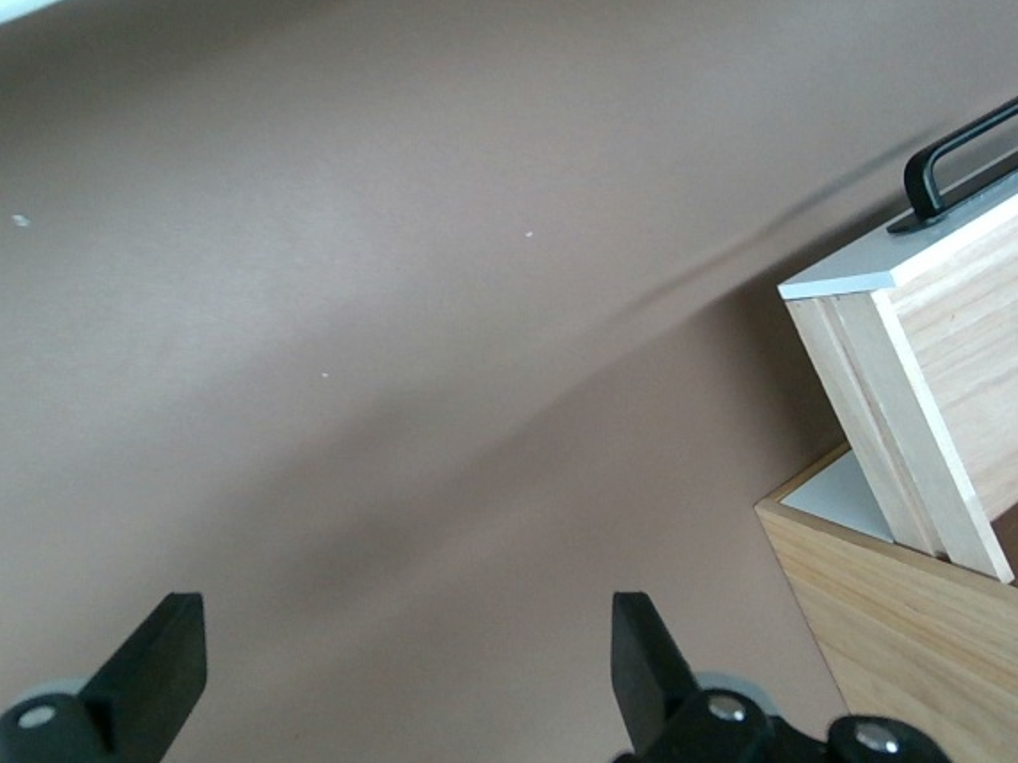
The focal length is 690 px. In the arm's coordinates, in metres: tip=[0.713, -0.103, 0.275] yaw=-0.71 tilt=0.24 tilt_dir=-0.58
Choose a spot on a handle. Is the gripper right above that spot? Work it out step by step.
Handle: at (921, 185)
Going straight down, the gripper lands at: (334, 421)
Error right in the picture ≈ 0.301 m
Error up in the picture ≈ 0.128 m
Picture right, in the arm's axes = (cos(yaw), sin(yaw)) = (cos(-0.71), sin(-0.71)) = (0.758, -0.652)
Picture up, in the arm's axes = (-sin(yaw), cos(yaw)) = (0.652, 0.758)
Move = error right × picture right + error up × picture up = 0.301 × (0.758, -0.652) + 0.128 × (0.652, 0.758) = (0.312, -0.099) m
New position = tip + move = (0.713, -0.103) + (0.312, -0.099) = (1.025, -0.202) m
Distance to move = √(0.312² + (-0.099)²) = 0.327 m
Lined up (within 0.02 m)? 0.327 ≥ 0.02, so no
